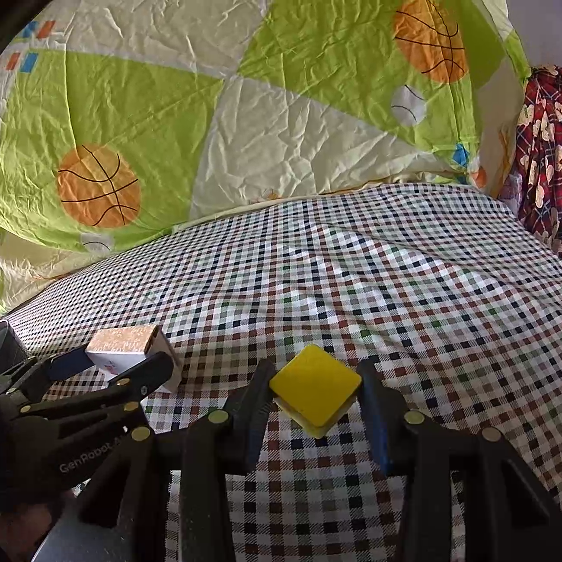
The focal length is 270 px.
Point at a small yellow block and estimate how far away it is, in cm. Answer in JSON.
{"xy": [314, 387], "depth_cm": 10.3}
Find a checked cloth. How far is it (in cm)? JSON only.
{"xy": [429, 282], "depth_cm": 21.7}
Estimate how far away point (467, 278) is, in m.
0.210
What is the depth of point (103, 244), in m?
0.351
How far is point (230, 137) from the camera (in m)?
0.298
